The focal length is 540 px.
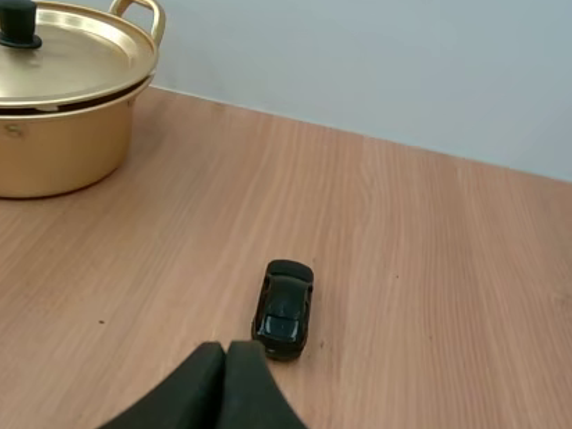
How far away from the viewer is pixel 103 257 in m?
0.30

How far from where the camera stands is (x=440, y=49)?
43.2 cm

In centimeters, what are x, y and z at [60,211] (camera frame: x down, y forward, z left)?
(-0.2, 32.9, 13.8)

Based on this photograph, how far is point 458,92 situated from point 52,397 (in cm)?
37.6

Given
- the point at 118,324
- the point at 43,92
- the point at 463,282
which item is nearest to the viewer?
the point at 118,324

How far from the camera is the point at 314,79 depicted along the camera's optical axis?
465 millimetres

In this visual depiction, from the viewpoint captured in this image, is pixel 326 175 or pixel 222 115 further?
pixel 222 115

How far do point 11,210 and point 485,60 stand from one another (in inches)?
14.34

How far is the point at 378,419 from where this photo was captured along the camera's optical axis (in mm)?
250

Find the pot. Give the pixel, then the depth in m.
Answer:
(7, 108), 0.283 m

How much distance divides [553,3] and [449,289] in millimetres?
238

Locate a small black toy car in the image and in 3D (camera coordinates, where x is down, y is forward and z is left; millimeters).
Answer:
(285,308), at (47, 269, 0)

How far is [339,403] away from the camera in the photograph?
0.832 feet

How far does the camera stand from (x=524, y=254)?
0.38 m

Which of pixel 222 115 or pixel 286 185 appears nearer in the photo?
pixel 286 185

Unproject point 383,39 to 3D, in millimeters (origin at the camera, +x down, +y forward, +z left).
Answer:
(-142, 436, -79)

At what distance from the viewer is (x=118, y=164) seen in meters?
0.37

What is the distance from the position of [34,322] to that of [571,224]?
0.39 metres

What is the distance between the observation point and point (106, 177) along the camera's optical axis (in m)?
0.37
